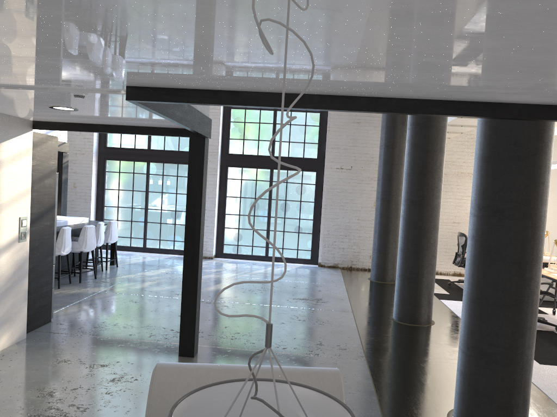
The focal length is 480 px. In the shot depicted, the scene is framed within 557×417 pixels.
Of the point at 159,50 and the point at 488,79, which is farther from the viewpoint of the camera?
the point at 488,79

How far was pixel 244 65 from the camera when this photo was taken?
2.20 meters

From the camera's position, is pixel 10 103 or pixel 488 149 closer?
pixel 488 149

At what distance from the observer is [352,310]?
23.4 feet

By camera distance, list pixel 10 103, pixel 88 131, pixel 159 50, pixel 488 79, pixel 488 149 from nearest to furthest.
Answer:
pixel 159 50
pixel 488 79
pixel 488 149
pixel 10 103
pixel 88 131

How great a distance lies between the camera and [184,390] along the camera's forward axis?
2.41 meters

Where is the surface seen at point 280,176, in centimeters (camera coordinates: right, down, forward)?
(5, -95, 1145)

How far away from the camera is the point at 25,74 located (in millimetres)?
2674

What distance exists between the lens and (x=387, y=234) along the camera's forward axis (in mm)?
9589

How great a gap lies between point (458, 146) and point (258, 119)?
4594 millimetres

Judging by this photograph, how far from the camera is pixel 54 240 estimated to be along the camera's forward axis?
5.67m

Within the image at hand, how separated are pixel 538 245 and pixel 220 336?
3486mm

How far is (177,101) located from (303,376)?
5.56 ft

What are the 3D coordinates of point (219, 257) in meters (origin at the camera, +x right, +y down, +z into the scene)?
(-1.42, 0.99, 11.61)

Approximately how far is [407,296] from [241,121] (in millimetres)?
6468

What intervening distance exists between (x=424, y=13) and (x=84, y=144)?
11.3 metres

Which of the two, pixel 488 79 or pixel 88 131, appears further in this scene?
pixel 88 131

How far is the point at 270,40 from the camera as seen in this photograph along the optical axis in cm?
180

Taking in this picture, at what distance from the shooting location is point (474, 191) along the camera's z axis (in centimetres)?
365

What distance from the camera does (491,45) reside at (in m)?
1.70

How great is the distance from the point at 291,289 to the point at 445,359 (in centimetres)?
355

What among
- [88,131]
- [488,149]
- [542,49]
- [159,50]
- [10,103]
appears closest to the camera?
[542,49]

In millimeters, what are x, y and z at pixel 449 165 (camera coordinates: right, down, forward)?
(3820, -1124, 10806)
